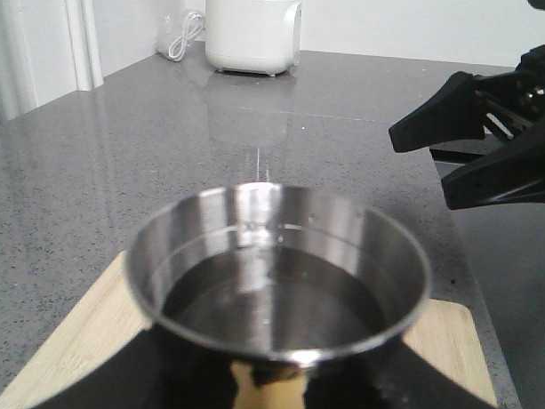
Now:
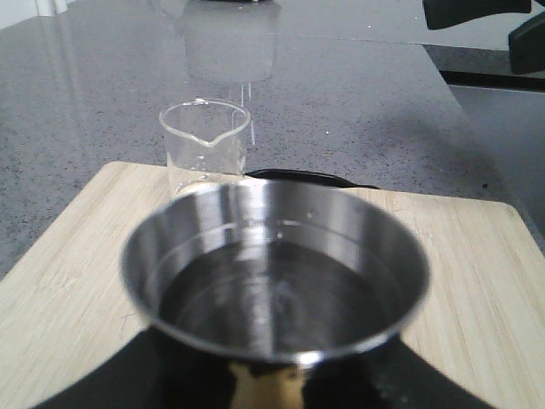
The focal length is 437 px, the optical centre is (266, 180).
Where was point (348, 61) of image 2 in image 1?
[349, 144]
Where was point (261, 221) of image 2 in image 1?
moved
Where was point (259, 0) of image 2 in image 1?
[275, 75]
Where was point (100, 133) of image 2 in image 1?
[121, 215]
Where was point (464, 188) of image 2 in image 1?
[434, 282]
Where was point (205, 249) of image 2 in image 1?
moved
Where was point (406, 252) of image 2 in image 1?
on the gripper
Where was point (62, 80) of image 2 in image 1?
[93, 159]
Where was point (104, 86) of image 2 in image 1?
[128, 166]
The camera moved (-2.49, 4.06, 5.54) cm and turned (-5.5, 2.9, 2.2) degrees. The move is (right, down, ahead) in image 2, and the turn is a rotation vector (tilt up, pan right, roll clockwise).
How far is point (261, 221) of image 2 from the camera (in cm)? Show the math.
Match in image 1: it moved, so can't triangulate
Depth ≈ 13.3 cm
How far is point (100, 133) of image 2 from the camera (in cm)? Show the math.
Match in image 1: (121, 215)
Lens distortion: small
Corrected for the turn = (121, 215) rotated by (5.5, -2.9, -2.2) degrees = (97, 179)
Shift in y = 179 - 133 = 46 px
Pixels from centre = 179 - 180 = -1 px
Depth = (focal length * move down - pixels from centre * move ahead) / shift = (437 * 4.06 - (-1) * 5.54) / 46 = (1774.22 - (-5.54)) / 46 = 1779.76 / 46 = 38.7 cm
